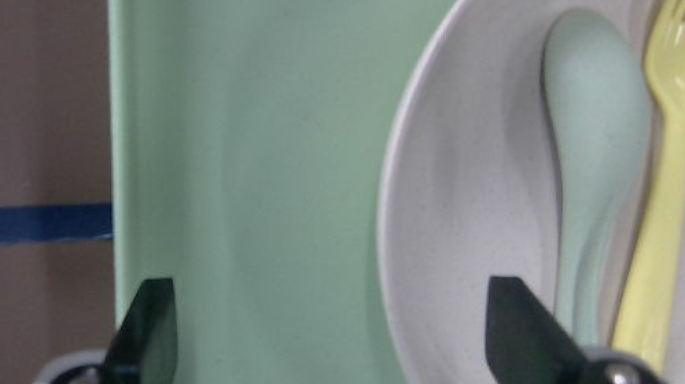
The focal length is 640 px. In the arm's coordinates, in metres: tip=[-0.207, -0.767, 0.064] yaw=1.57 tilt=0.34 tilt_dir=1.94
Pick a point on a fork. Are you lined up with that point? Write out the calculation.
Fork: at (665, 173)
Going straight down, the gripper lands at: (285, 274)
Gap right in the image ≈ 0.136 m
Gap up in the image ≈ 0.025 m
Image right, in the arm's axes = (cos(yaw), sin(yaw)) = (cos(1.57), sin(1.57)) = (0.001, 1.000)
Image up, in the arm's axes = (-sin(yaw), cos(yaw)) = (-1.000, 0.001)
Move = gap right * image right + gap up * image up = 0.136 * (0.001, 1.000) + 0.025 * (-1.000, 0.001) = (-0.025, 0.136) m
Target = tip + move = (-0.207, -0.767) + (-0.025, 0.136) = (-0.232, -0.631) m
Distance to move = sqrt((-0.025)^2 + 0.136^2) = 0.138 m
Lined up (within 0.02 m)? 0.138 >= 0.02, so no
